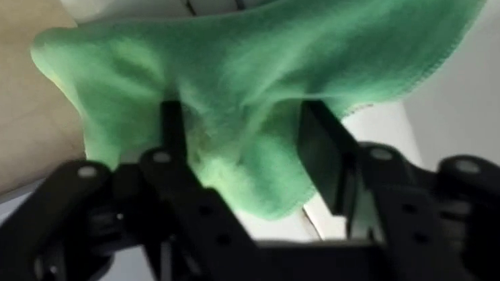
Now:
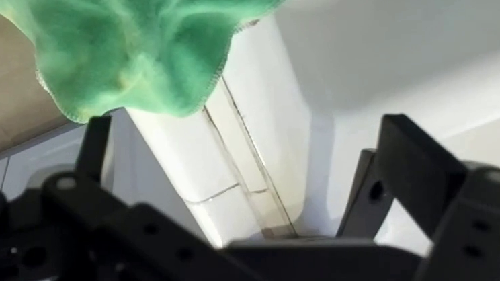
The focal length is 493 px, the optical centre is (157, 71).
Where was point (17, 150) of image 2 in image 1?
hidden
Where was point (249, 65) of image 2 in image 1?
hidden
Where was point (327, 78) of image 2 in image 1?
[452, 141]
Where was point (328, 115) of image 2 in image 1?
hidden
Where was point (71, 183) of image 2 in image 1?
on the gripper
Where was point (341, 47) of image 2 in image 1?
[468, 98]
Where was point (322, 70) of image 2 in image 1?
[445, 129]
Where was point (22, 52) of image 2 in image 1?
hidden
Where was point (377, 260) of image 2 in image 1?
on the gripper
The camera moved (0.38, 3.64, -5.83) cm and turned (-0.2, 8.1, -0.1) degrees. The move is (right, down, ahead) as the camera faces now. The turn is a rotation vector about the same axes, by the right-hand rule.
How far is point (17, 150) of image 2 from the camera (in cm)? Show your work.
Match in image 1: hidden, so can't triangulate
Estimated depth ≈ 134.2 cm
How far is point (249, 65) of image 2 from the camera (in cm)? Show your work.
Match in image 1: hidden, so can't triangulate
Estimated depth ≈ 27.1 cm
